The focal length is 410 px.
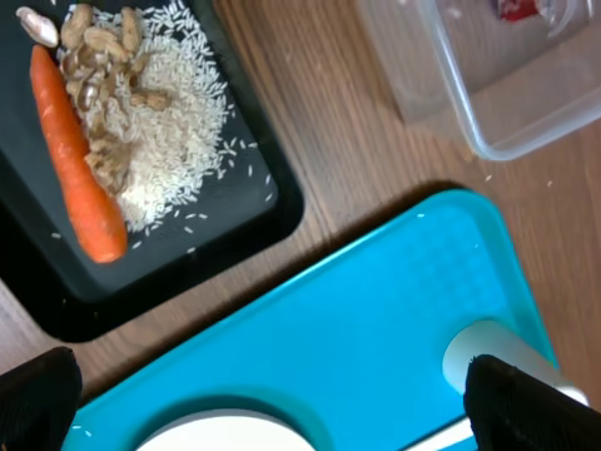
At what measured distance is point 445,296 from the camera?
1.174 ft

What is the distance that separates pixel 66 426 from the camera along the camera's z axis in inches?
3.48

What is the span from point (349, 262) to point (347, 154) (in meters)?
0.085

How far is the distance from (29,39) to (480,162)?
1.069 feet

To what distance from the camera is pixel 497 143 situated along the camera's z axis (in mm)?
224

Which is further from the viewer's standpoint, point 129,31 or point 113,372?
point 113,372

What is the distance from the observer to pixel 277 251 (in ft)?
1.021

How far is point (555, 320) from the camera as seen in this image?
39.6cm

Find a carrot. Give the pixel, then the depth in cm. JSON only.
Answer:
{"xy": [73, 158], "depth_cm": 23.5}

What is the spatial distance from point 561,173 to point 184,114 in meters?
0.307

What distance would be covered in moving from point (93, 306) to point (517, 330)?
1.195ft

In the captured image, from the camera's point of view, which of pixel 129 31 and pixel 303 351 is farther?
pixel 303 351

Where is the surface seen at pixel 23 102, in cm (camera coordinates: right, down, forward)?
(-17.3, -7.7, 24.1)

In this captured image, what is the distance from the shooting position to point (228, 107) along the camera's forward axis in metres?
0.270

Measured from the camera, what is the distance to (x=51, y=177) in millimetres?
257

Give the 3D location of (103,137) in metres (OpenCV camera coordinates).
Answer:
(-0.119, -0.053, 0.237)

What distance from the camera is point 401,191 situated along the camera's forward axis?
32.1cm

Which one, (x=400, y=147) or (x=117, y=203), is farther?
(x=400, y=147)
